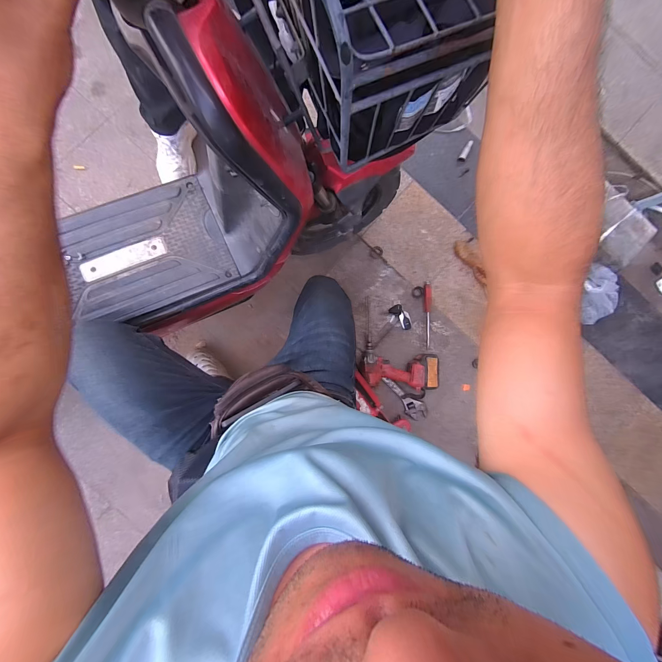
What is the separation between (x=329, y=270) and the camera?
1.000m

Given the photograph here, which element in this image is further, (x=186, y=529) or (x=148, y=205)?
(x=148, y=205)

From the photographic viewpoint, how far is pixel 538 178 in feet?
0.784

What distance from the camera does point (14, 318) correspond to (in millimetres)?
214

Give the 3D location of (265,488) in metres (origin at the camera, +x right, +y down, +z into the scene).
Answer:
(-0.064, 0.153, 0.282)

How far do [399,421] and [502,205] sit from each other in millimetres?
839

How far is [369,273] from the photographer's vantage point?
3.396 feet

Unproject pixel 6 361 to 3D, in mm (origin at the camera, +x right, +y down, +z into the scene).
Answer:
(-242, 23, 216)

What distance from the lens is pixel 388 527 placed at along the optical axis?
20.8 centimetres

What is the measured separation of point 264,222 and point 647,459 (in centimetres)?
163.2

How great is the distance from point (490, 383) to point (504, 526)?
0.114 meters

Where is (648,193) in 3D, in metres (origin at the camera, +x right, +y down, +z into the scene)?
(1.071, -0.465, 0.977)

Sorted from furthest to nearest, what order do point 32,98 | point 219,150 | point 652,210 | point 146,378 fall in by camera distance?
point 652,210, point 146,378, point 219,150, point 32,98

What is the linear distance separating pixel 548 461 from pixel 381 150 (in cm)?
43.3

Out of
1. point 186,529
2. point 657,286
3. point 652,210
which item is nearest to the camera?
point 186,529

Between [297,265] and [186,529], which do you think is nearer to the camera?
[186,529]

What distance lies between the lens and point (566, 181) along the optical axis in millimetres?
233

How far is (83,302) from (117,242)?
0.144 meters

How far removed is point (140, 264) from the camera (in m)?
0.628

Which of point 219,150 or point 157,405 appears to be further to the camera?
point 157,405

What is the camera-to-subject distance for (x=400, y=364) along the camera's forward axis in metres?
1.029

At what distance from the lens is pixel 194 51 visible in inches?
10.55

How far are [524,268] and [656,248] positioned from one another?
1.350 m
